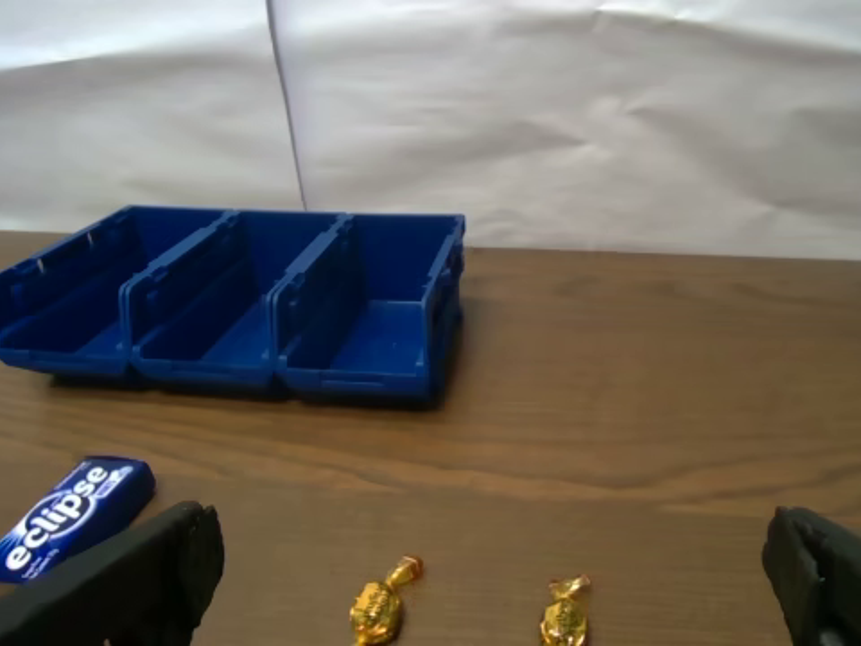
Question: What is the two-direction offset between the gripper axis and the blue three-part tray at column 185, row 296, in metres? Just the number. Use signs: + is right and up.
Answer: -0.226, -0.101

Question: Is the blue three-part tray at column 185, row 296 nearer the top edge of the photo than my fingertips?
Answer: yes

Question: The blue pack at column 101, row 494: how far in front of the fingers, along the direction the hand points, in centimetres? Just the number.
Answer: 13.9

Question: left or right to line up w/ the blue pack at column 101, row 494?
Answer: left

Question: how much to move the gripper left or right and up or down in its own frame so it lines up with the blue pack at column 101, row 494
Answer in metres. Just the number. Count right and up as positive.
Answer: -0.201, -0.136

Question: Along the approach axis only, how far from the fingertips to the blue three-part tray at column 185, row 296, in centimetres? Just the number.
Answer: 29.5

